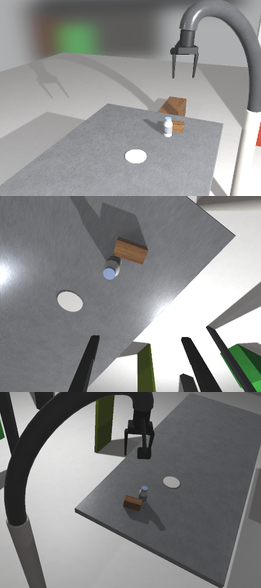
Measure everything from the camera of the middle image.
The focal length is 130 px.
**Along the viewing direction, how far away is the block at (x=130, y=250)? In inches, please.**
12.7 inches.

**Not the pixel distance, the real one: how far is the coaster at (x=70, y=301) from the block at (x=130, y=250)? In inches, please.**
Approximately 11.8 inches.

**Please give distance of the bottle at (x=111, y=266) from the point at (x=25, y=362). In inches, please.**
Around 33.3 inches, point to point.

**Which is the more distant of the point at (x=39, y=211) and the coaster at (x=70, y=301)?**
The coaster at (x=70, y=301) is farther.

